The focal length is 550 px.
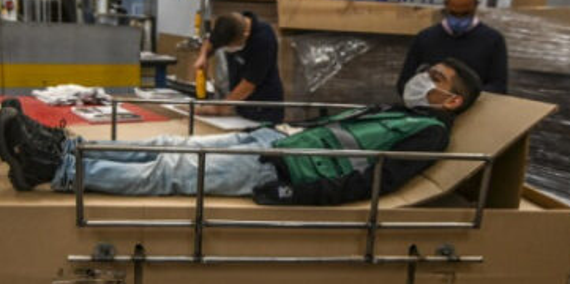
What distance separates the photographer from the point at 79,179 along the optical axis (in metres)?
1.55

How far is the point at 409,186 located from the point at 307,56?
2.95 m

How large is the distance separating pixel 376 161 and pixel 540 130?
2732mm

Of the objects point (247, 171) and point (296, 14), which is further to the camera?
point (296, 14)

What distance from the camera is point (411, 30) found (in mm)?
4818

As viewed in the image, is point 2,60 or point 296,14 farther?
point 2,60

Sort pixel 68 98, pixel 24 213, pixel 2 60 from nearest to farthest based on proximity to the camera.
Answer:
pixel 24 213 → pixel 68 98 → pixel 2 60

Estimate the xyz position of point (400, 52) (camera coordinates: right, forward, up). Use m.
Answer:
(0.97, 4.99, 0.78)

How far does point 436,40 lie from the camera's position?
3782mm

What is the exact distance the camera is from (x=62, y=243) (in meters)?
1.64

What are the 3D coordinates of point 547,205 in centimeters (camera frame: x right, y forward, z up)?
(95, 223, -24)

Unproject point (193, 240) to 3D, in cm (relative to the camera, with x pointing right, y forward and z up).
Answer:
(-30, 174, -32)

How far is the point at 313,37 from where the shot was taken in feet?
16.0

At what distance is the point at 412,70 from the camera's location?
151 inches

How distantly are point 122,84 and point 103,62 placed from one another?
389 mm

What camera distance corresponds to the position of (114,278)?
1.71 m

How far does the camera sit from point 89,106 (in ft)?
13.0

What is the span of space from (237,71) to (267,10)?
1452 mm

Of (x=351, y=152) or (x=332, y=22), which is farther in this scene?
(x=332, y=22)

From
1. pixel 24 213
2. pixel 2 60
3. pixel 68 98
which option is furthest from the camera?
pixel 2 60

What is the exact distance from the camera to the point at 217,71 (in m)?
4.45

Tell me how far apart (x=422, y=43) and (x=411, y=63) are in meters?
0.15

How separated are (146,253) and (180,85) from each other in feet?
19.9
